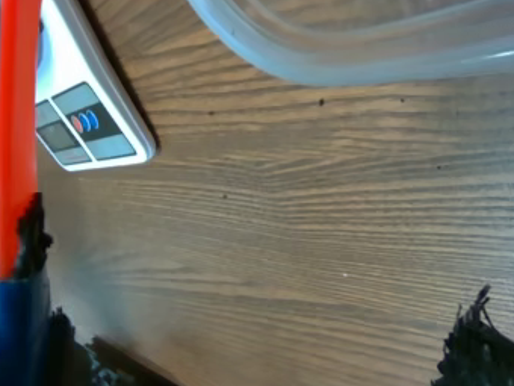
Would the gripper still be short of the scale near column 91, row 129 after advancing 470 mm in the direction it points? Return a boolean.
False
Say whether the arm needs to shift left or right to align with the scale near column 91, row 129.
Left.
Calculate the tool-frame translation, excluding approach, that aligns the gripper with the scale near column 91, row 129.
Left: 119 mm, down: 49 mm.
